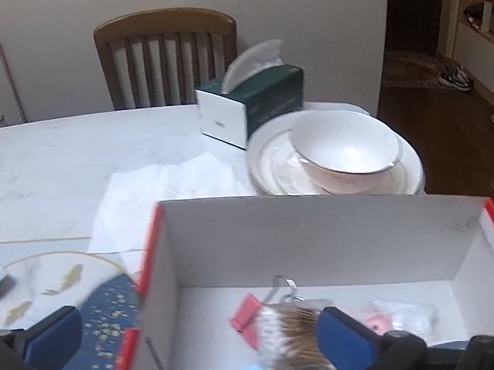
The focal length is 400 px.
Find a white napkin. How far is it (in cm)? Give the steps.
Pixel: (131, 197)
Endpoints: (93, 228), (225, 163)
Apparent size = sqrt((225 - 93)^2 + (228 - 163)^2) = 147 px
Real size: about 18.4 cm
Distance from the camera = focal length * real size / apparent size = 400 * 18.4 / 147 = 50.1 cm
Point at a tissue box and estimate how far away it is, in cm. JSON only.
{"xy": [270, 93], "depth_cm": 51.6}
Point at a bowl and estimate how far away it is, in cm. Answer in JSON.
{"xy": [339, 141], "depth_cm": 41.1}
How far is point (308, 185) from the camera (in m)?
0.41
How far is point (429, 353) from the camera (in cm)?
8.2
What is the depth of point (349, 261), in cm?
33.1
